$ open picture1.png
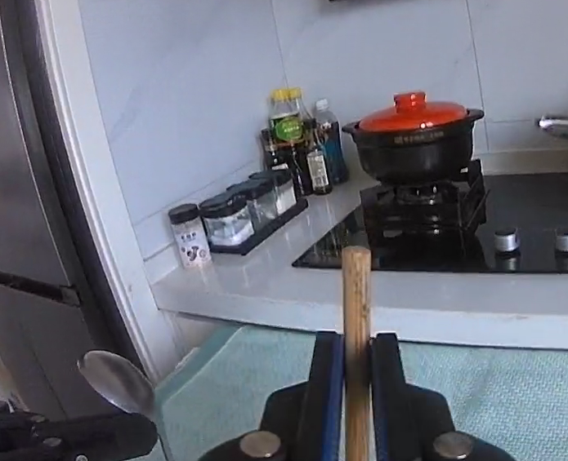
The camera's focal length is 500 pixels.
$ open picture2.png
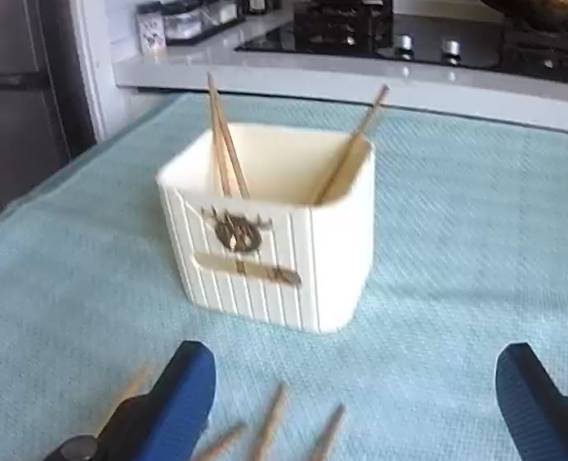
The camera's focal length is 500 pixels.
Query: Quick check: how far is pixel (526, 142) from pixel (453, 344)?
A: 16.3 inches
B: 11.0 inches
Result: A
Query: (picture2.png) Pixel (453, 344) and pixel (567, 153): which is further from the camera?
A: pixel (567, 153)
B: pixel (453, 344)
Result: A
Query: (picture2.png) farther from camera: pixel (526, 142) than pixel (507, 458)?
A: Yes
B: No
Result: A
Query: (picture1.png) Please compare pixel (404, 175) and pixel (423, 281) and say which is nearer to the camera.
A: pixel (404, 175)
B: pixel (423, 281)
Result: B
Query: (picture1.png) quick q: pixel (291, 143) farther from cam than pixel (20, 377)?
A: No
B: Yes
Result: A
